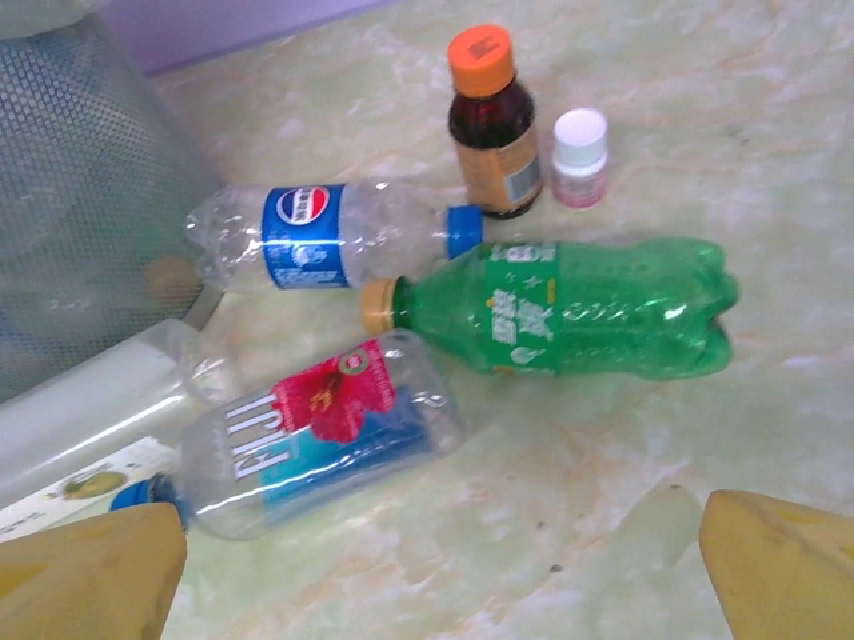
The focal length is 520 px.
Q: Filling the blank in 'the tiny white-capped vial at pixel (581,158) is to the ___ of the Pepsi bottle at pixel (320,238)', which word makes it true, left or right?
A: Right
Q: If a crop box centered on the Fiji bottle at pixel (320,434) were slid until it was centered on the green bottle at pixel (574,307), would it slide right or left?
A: Right
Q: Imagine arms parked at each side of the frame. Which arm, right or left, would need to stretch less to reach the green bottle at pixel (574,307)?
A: Right
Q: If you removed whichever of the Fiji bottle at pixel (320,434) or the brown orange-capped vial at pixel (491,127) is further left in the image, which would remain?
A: The brown orange-capped vial
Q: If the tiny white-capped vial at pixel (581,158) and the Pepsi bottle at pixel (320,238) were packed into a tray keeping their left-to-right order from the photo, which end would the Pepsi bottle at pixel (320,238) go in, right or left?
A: Left
